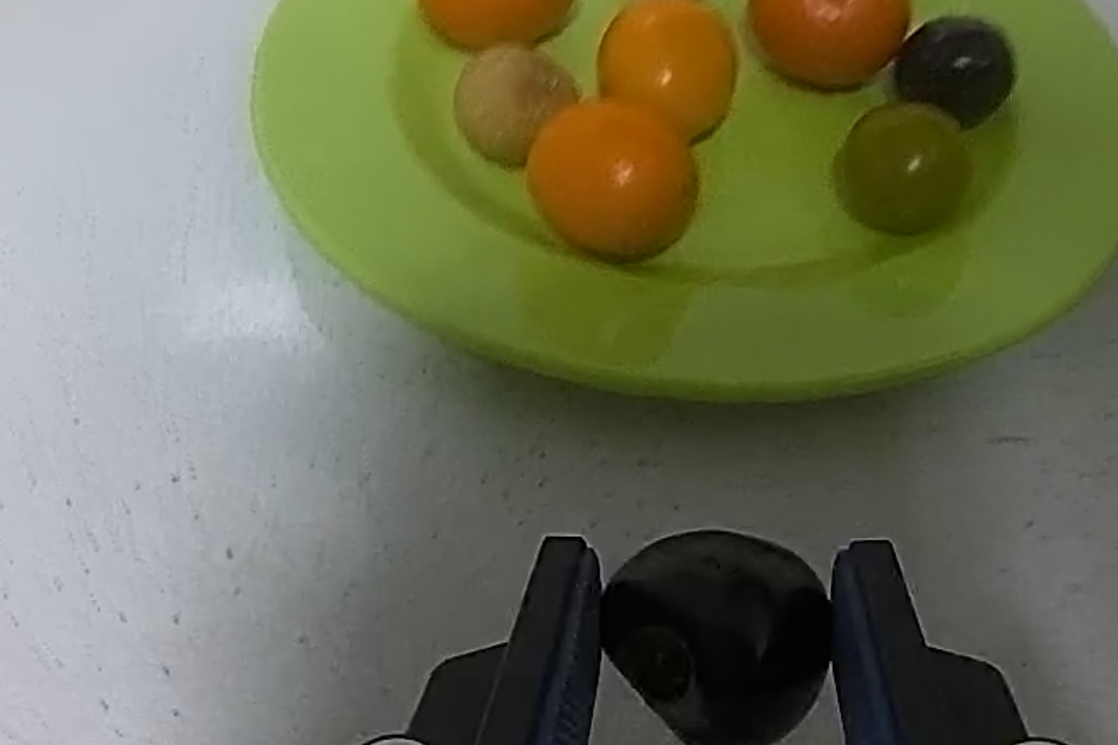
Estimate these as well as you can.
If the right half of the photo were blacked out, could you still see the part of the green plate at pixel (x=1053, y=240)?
no
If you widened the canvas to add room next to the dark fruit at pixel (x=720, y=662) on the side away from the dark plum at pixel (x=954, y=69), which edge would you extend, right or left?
left
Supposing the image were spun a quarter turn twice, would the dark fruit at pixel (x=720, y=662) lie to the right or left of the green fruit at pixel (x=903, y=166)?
right
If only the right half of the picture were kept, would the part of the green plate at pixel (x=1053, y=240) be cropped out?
no
